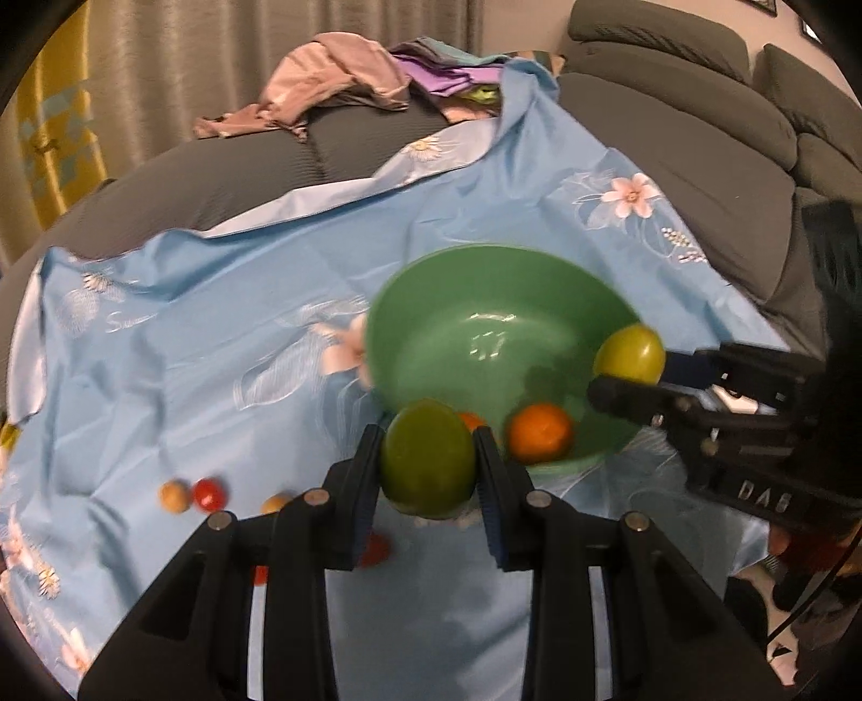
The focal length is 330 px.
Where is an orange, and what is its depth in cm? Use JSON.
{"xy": [540, 434], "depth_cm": 20.2}
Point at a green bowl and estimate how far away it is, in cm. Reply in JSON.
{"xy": [431, 302], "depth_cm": 28.5}
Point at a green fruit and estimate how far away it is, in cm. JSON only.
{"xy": [429, 459], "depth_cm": 9.4}
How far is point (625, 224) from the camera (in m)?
0.490
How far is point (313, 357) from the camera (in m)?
0.263
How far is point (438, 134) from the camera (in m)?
0.482
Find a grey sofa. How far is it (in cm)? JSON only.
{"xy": [674, 135], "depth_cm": 46.9}
